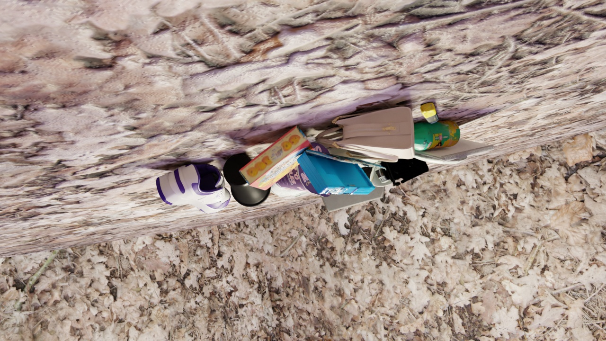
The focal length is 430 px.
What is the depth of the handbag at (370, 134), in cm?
88.5
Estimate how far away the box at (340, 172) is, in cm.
93.5
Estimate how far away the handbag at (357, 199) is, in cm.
139.6
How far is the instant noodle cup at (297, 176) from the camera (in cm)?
106.9
